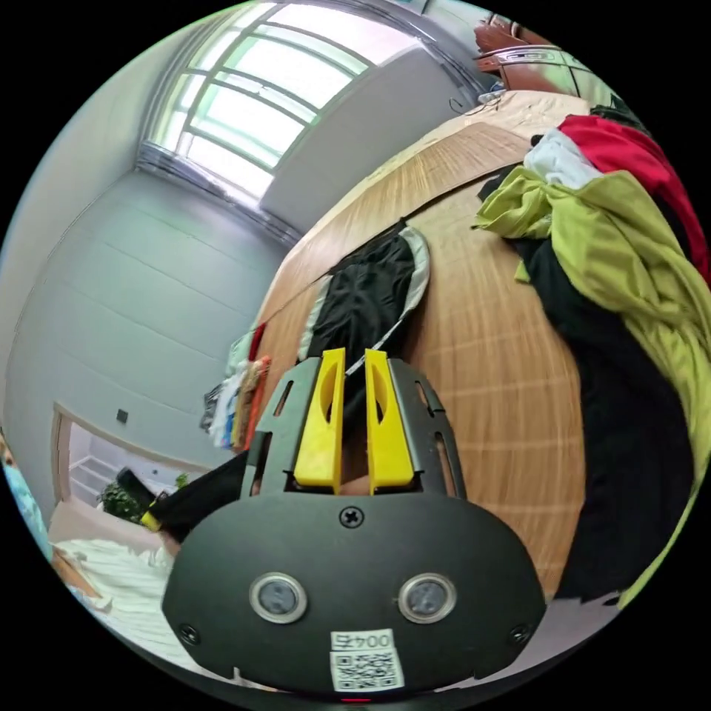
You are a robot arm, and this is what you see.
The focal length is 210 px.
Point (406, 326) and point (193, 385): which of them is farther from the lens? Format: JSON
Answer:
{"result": "point (193, 385)"}
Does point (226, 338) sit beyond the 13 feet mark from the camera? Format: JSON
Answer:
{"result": false}
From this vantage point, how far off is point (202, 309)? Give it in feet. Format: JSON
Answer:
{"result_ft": 5.8}
